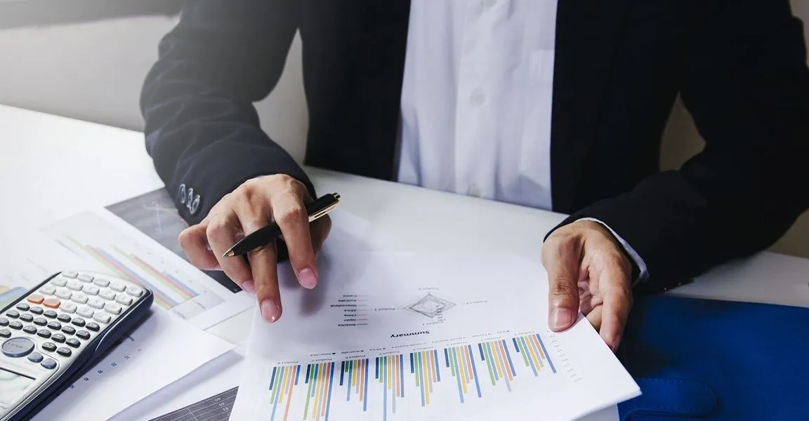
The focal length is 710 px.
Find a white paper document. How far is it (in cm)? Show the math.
Pixel: (425, 346)
Edges: (251, 342), (616, 358)
Apparent span = sqrt((616 - 251)^2 + (358 - 342)^2) = 365 px
Real span ≈ 21.5 cm
Distance from the camera = focal length * real span / apparent span = 710 * 21.5 / 365 = 41.8 cm
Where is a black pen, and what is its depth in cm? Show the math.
Pixel: (276, 230)
Edges: (223, 256), (339, 196)
Apparent span = sqrt((339 - 223)^2 + (256 - 196)^2) = 131 px
Real span ≈ 8.5 cm
Distance from the camera = focal length * real span / apparent span = 710 * 8.5 / 131 = 46.1 cm
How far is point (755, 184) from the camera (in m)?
0.571
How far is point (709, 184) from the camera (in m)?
0.564
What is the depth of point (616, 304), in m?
0.430
